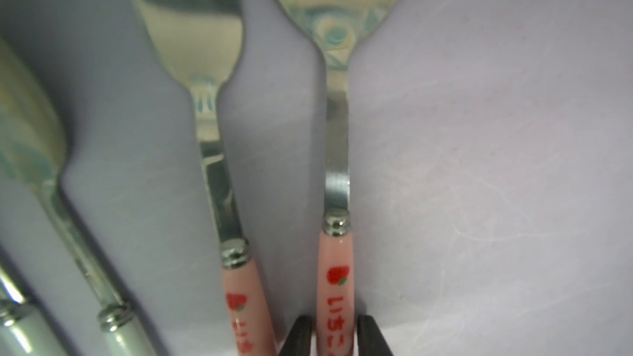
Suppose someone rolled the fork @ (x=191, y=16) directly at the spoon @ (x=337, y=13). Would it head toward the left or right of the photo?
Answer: Right
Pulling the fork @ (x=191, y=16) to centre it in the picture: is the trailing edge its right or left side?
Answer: Left
